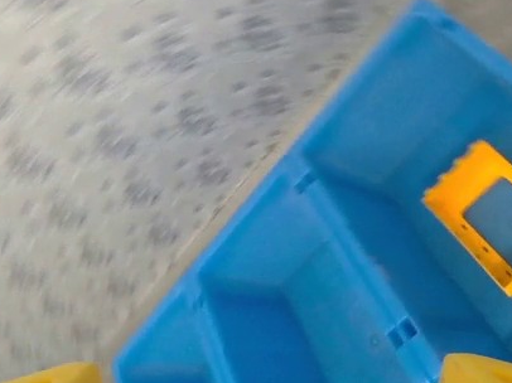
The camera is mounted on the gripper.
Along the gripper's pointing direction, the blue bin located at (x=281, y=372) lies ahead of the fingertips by 10 inches.
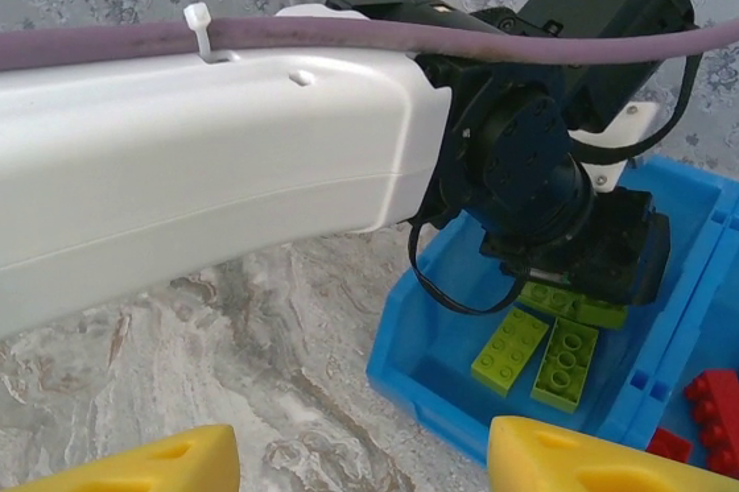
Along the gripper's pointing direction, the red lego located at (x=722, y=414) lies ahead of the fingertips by 7 inches.
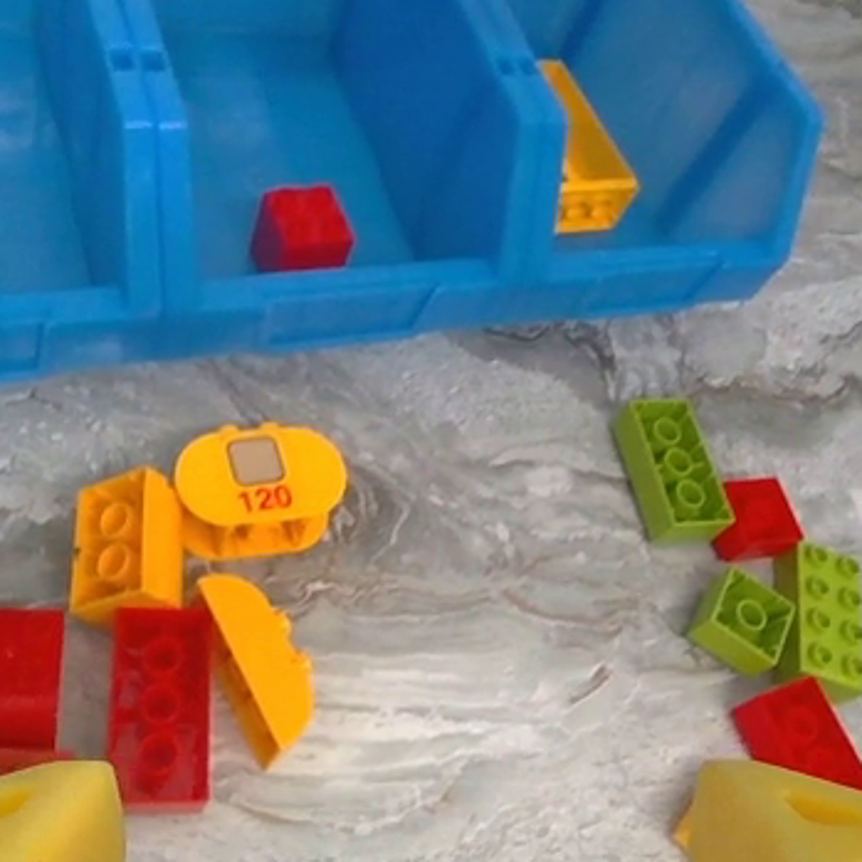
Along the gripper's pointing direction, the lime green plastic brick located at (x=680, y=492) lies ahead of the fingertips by 12 inches.
